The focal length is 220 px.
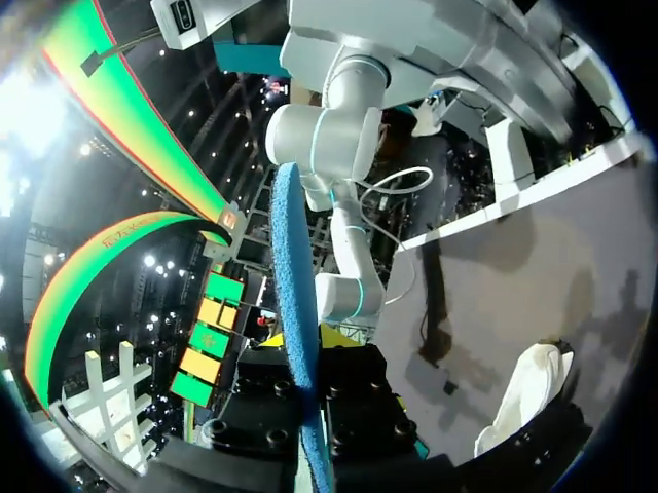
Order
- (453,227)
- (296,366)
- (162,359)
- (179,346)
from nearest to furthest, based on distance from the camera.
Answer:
(296,366)
(453,227)
(162,359)
(179,346)

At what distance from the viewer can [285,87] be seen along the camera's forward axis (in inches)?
235.81

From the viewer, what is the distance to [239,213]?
6.92 metres

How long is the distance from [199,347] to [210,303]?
1532 millimetres

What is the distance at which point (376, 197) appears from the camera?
273.7 cm

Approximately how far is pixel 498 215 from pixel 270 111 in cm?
811.7

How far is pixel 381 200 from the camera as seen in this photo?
2.88 meters

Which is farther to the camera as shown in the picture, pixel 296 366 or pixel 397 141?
pixel 397 141

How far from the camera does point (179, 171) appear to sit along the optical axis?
13.643ft

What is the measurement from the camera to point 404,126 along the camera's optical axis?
10.523ft

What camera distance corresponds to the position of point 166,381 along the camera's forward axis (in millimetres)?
4866

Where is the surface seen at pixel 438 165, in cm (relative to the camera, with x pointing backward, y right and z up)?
(-211.2, 133.7, 91.4)

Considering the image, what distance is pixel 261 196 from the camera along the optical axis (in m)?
2.38

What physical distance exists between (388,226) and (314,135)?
2724 millimetres

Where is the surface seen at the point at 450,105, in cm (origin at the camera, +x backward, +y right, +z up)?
(-76.3, 63.7, 69.2)

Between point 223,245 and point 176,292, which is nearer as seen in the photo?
point 176,292

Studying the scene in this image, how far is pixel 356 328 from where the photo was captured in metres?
3.09

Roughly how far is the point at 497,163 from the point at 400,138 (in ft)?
10.30

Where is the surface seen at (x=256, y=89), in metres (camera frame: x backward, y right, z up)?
(-6.146, -2.348, 5.647)

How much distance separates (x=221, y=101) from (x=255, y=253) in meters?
5.82

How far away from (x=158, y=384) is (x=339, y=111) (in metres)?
8.28

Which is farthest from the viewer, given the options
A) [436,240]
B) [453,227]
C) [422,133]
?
[422,133]

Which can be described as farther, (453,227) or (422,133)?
(422,133)
